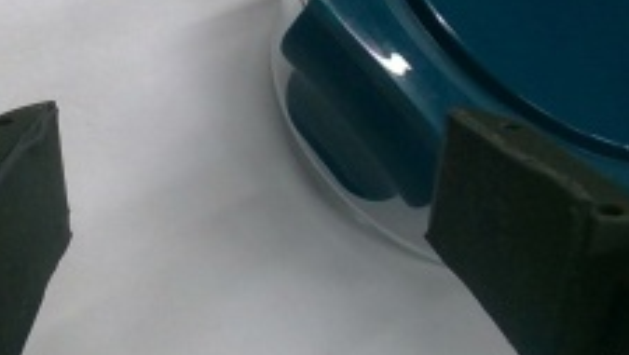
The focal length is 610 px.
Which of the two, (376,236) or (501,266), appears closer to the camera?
(501,266)

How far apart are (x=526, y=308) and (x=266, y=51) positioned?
0.141 m

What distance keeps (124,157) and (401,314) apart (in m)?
0.092

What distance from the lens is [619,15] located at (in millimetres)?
196

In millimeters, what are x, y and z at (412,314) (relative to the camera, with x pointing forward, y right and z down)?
(185, 27, 40)

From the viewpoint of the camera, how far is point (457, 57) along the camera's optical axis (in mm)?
158

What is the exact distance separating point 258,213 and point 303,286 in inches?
0.96

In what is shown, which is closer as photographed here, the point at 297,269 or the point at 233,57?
the point at 297,269

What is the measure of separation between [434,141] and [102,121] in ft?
0.308

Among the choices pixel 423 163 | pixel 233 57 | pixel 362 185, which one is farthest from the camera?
pixel 233 57

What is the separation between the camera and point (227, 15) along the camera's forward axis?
21.2 centimetres

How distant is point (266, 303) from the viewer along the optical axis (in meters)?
0.166

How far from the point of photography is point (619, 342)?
0.281 feet

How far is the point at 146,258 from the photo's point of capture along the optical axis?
157 mm

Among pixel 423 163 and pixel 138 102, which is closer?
pixel 423 163

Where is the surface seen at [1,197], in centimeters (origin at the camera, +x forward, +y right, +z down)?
(7.5, -4.1, 0.3)

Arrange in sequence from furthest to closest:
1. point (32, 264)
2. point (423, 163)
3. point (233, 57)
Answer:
point (233, 57)
point (423, 163)
point (32, 264)

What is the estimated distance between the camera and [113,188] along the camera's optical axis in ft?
0.530

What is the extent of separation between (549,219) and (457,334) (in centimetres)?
10.9

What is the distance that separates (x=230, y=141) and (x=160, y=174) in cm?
2.6

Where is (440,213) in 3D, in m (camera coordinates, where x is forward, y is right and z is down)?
(0.114, 0.022, 0.006)

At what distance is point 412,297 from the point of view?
188 mm

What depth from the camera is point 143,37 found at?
7.51 inches
